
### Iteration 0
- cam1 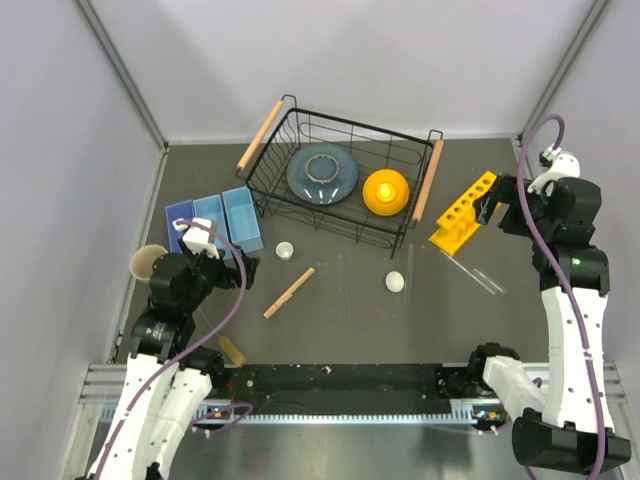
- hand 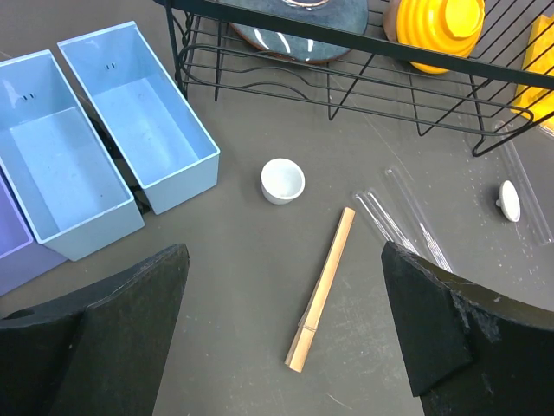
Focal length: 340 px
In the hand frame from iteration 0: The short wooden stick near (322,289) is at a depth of 33.8 centimeters.
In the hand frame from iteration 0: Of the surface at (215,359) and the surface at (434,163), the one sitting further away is the surface at (434,163).

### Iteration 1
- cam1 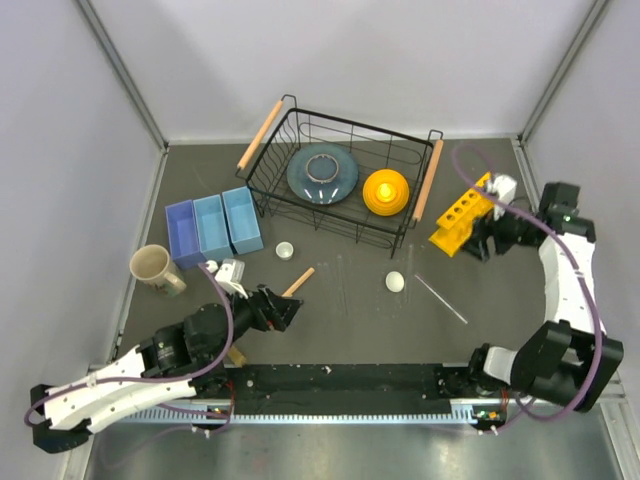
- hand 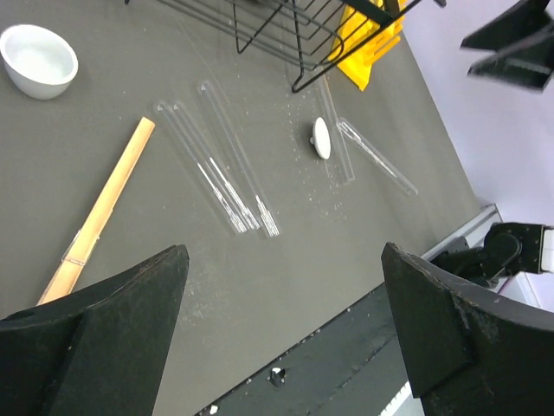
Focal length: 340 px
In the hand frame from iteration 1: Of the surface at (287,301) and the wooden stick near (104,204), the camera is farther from the surface at (287,301).
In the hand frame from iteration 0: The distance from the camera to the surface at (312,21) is 41.1 centimeters.
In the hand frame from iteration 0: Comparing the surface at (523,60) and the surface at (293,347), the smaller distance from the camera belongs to the surface at (293,347).
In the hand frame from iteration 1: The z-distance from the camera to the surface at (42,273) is 23.2 centimeters.
